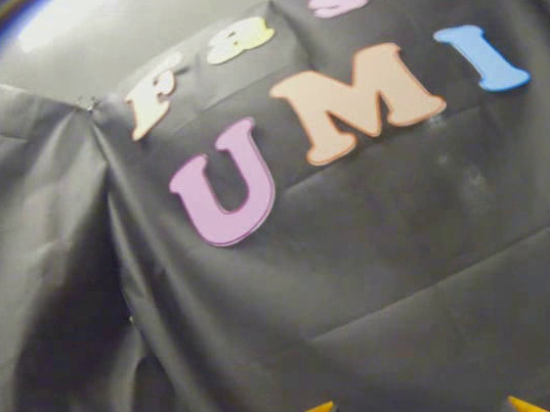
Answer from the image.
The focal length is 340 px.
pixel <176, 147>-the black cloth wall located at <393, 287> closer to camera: The black cloth wall located at <393, 287>
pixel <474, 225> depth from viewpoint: 615mm
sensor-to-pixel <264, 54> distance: 958mm
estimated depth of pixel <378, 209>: 710mm
